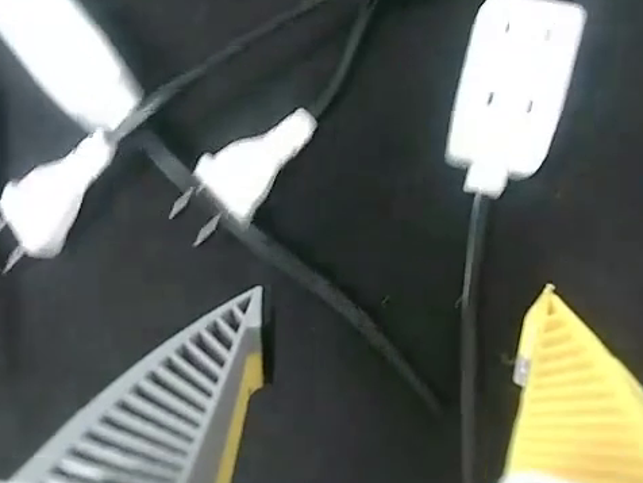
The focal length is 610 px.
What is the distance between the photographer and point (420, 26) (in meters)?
0.22

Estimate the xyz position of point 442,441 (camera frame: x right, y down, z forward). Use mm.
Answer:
(37, 61, 192)

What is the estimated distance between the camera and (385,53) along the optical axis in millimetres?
216

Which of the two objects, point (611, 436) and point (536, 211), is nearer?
point (611, 436)

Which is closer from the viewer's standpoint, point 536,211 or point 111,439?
point 111,439

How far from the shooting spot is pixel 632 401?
0.318ft

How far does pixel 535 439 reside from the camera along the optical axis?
3.57 inches

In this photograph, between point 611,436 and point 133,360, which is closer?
point 611,436

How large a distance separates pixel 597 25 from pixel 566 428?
0.17 meters

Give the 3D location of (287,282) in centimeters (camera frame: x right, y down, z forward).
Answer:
(-1.1, 1.3, 20.4)

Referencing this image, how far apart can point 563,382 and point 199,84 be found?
163mm

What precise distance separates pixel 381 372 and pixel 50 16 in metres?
0.16

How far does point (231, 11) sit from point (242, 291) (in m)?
0.10

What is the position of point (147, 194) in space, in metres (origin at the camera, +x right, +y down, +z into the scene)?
(-0.060, -0.016, 0.211)

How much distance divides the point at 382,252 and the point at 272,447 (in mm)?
71

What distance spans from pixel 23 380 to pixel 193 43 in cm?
13.1

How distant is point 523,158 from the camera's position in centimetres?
20.3

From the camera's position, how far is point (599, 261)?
199mm

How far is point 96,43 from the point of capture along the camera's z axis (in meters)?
0.20

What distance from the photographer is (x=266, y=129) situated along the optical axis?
0.21 meters

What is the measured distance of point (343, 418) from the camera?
0.20 m
